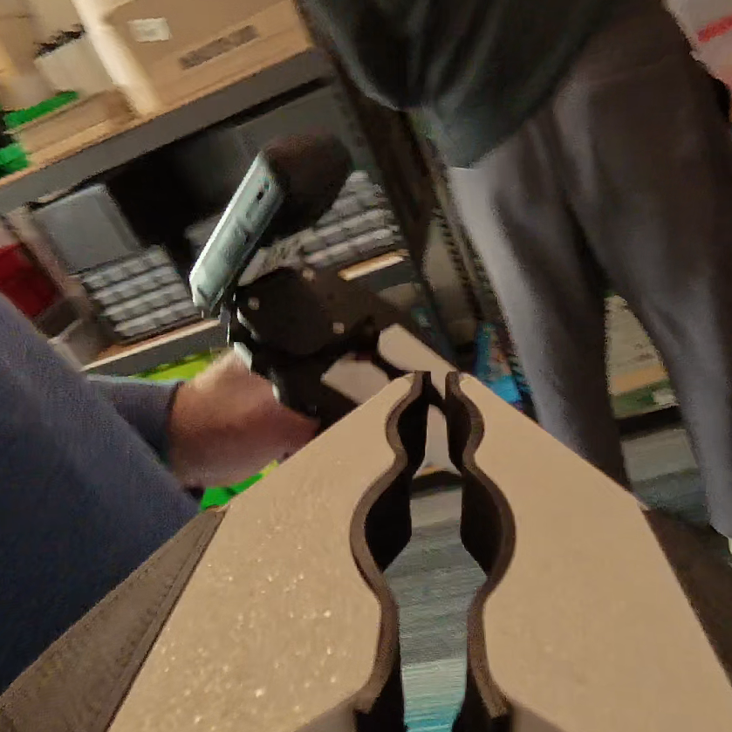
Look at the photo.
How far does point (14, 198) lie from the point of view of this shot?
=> 169.8cm
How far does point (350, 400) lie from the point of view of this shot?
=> 32.6cm
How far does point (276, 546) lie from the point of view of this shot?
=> 8.8cm
